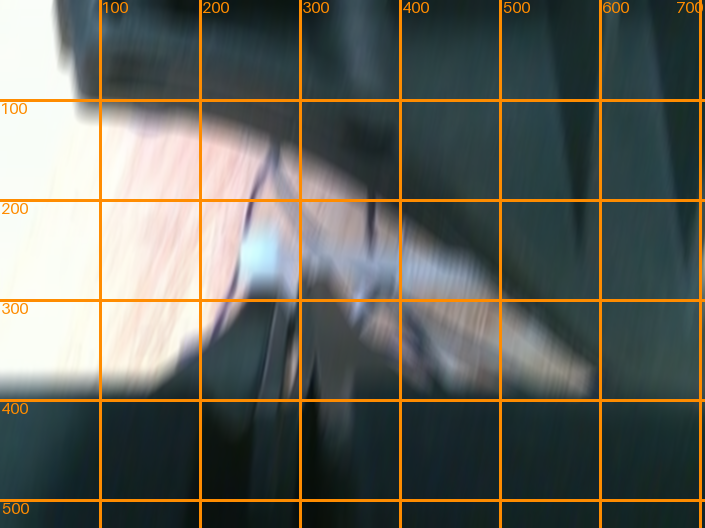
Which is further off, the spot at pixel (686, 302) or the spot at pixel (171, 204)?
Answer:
spot at pixel (171, 204)
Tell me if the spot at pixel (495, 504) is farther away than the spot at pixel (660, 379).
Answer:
no
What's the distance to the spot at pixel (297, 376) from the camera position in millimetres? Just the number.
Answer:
87
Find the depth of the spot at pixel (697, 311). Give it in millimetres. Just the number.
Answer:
123
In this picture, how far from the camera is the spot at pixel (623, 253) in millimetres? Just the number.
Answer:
117
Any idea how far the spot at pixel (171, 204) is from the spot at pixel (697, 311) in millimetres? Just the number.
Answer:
220
